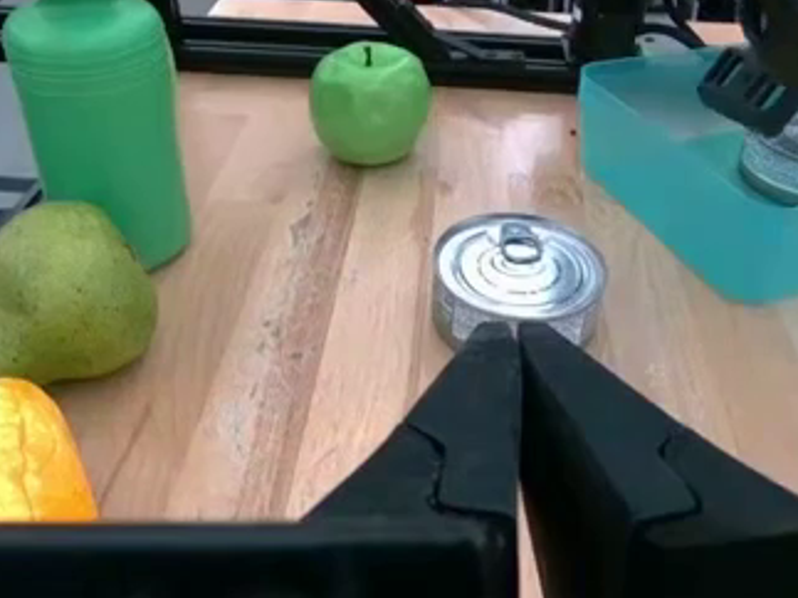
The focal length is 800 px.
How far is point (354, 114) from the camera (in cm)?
49.5
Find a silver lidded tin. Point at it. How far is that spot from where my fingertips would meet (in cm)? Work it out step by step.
Where the fingertips would meet: pixel (508, 354), depth ≈ 10.9 cm
Silver lidded tin: pixel (517, 275), depth ≈ 38.9 cm
Ahead = object depth - fingertip depth = 38.9 - 10.9 = 28.0 cm
Right of the fingertips ≈ 3.2 cm
Down from the fingertips ≈ 1.0 cm
Distance = sqrt(ahead^2 + right^2 + down^2) = sqrt(28.0^2 + 3.2^2 + 1.0^2) = 28.2 cm
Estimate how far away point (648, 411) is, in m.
0.077
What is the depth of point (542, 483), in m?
0.085
